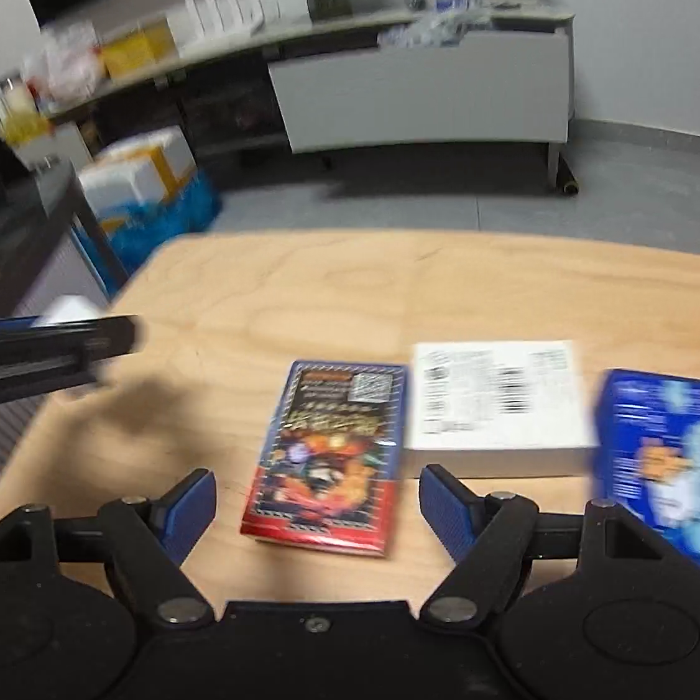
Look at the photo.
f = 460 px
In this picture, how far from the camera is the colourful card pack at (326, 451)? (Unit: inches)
8
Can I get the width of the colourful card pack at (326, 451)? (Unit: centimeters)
6
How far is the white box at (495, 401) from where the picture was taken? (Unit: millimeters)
182
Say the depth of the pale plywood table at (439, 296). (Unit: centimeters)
27
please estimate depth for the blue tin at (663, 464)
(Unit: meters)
0.14
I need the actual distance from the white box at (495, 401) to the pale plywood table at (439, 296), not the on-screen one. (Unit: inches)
4
